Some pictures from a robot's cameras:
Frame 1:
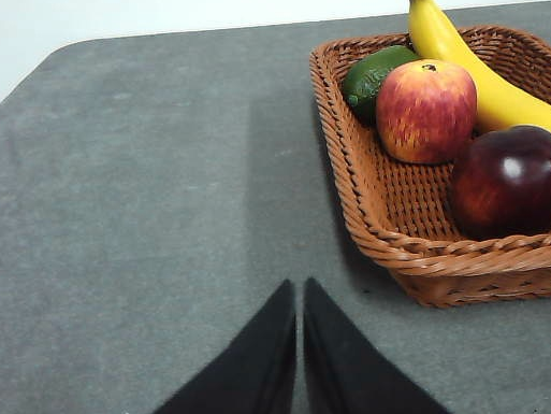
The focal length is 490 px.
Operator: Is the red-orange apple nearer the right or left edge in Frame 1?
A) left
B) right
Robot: B) right
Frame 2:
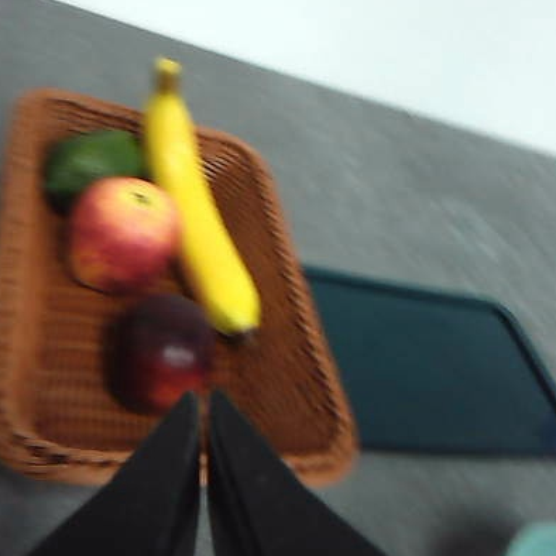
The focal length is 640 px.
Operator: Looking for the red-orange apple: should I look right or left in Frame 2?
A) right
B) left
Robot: B) left
